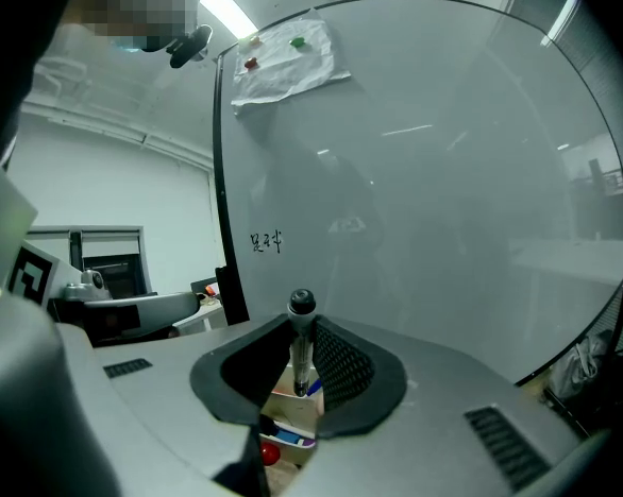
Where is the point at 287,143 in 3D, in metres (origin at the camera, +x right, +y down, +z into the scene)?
(-0.031, -0.141, 0.191)

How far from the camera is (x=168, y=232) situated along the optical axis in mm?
1681

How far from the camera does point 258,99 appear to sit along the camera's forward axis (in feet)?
0.64

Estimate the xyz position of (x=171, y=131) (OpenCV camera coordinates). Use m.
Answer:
(-2.248, -1.889, 1.681)

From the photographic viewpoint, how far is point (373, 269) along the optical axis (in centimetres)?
17.7

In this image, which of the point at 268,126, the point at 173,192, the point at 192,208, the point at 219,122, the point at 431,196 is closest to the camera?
the point at 431,196

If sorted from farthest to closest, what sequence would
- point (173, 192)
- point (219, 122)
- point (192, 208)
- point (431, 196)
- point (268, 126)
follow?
1. point (192, 208)
2. point (173, 192)
3. point (219, 122)
4. point (268, 126)
5. point (431, 196)

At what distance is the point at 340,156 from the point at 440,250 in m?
0.16

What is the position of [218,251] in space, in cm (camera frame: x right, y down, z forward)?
(-149.6, 5.4, 236.2)

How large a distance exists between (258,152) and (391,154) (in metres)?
0.18

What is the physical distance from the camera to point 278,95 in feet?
0.61

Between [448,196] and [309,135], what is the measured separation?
184 mm

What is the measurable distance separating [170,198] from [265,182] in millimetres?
2539

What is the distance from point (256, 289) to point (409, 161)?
10.07 inches

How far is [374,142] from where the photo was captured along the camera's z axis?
16.3cm

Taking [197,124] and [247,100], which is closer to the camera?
[247,100]

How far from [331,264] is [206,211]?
2774 millimetres

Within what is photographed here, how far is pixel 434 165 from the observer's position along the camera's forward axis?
0.483ft

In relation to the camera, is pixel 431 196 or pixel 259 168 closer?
pixel 431 196

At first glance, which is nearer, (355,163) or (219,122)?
(355,163)

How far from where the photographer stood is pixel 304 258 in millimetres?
197

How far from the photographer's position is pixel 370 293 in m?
0.18

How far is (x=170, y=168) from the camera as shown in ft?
5.74
